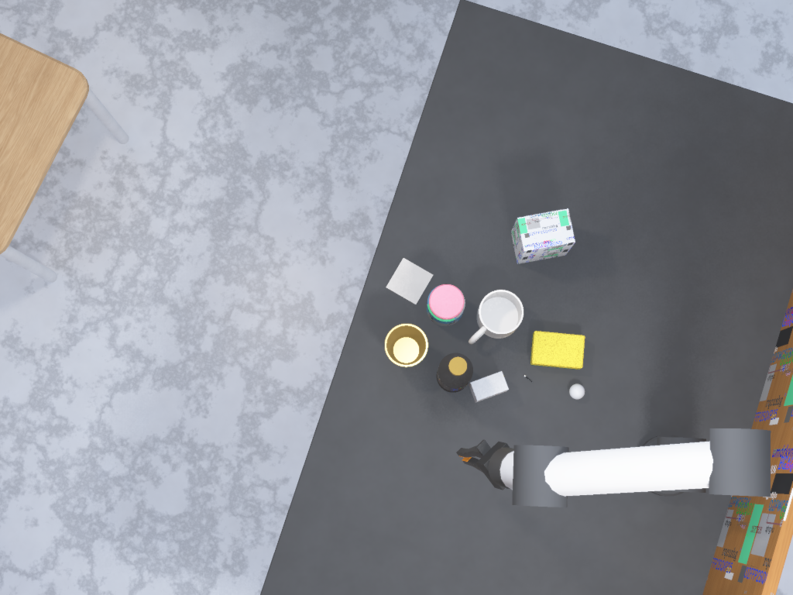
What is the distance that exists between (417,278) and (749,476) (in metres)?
0.84

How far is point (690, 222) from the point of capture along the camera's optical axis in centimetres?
248.8

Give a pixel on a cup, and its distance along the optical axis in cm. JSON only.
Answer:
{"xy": [406, 345], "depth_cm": 245.8}

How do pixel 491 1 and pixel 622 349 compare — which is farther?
pixel 491 1

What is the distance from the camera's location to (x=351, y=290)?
128.26 inches

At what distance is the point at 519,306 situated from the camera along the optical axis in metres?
2.42

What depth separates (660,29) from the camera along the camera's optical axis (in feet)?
10.95

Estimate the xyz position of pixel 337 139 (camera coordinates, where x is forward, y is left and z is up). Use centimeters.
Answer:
(330.6, 14.5, 38.8)

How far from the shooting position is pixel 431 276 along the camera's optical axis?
2.48 meters

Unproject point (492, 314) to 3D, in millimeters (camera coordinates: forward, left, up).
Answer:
(2464, -176, -32)

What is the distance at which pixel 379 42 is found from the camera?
3338 millimetres

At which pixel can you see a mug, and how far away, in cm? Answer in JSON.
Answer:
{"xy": [498, 315], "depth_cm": 246.4}

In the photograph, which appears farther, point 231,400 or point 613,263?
point 231,400

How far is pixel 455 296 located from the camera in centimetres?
237.1

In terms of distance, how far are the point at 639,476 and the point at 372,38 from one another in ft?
5.68

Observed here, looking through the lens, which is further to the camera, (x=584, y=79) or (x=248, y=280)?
(x=248, y=280)

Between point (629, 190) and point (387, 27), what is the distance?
1.07 m

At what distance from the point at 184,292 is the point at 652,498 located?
1335 mm

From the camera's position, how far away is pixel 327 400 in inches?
96.42
